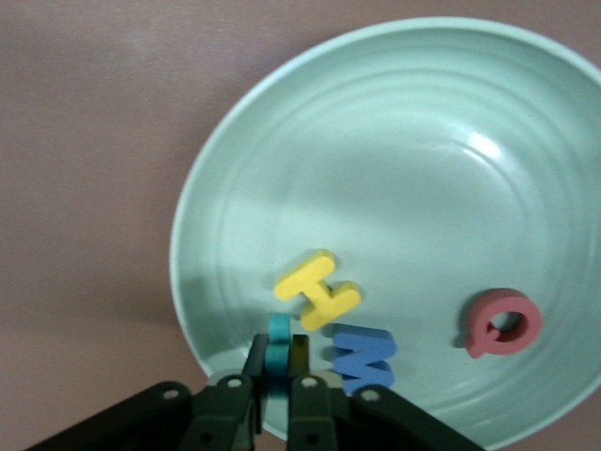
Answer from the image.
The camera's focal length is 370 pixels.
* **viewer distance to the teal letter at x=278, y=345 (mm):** 147
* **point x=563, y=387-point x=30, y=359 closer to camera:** point x=563, y=387
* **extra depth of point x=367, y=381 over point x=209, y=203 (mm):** 32
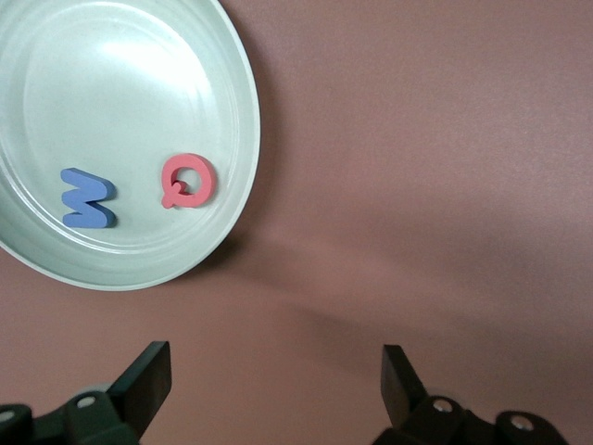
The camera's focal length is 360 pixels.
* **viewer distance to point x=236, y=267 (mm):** 244
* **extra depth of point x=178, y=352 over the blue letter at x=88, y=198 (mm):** 39
